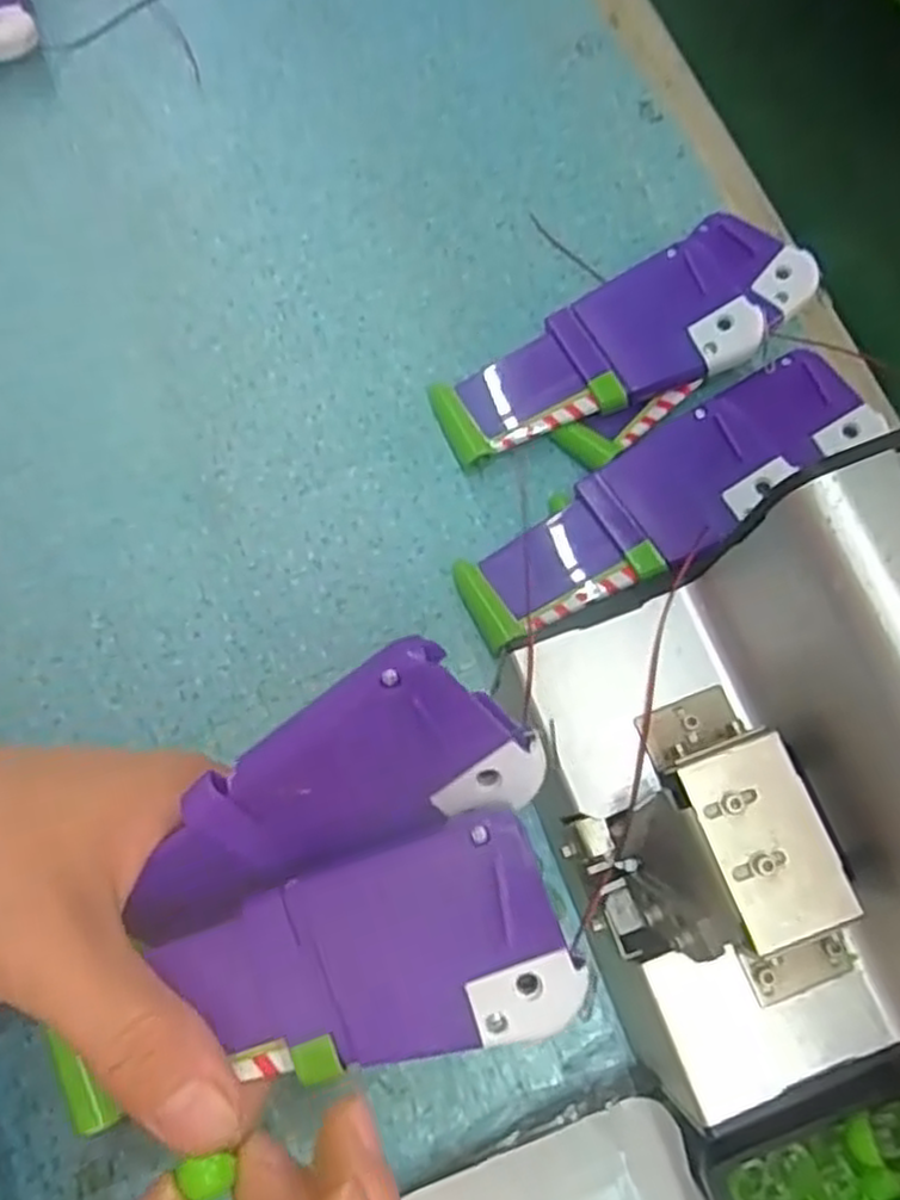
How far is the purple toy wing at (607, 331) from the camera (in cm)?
33.1
